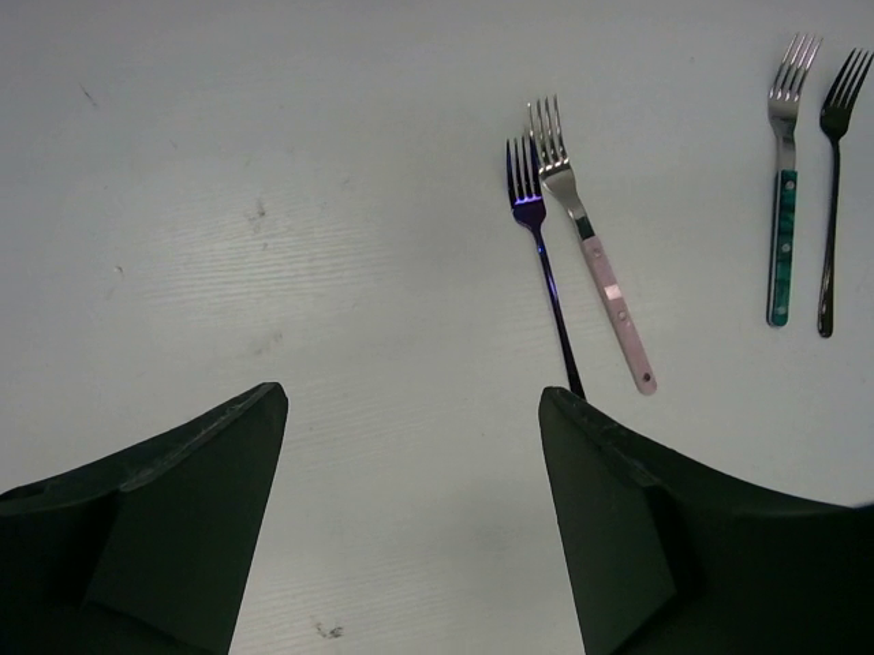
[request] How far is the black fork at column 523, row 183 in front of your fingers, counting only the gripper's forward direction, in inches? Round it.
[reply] roughly 9 in
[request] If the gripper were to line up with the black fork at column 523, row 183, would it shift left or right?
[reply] right
